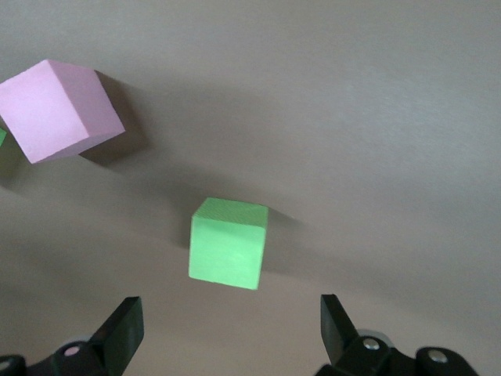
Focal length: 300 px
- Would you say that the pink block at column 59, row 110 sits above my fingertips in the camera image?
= yes
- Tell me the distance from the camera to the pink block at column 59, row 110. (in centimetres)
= 23.4
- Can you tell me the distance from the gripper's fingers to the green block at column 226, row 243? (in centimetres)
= 8.9
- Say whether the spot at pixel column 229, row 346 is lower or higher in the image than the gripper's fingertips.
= lower
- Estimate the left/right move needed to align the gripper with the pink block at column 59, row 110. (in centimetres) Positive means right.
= -13.8
